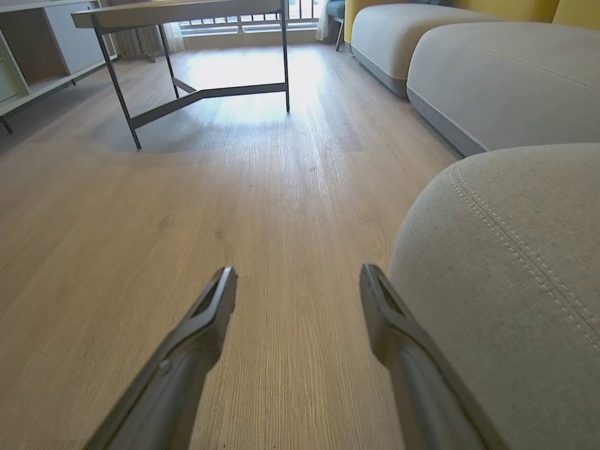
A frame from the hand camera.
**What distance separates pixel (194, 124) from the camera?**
Close to 1360 mm.

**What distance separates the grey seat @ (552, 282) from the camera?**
Close to 188 mm.

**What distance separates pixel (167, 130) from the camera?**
Close to 1330 mm.

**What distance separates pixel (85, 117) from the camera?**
Close to 1543 mm.

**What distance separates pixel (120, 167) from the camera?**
Close to 1078 mm.

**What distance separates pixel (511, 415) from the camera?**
Close to 191 mm.

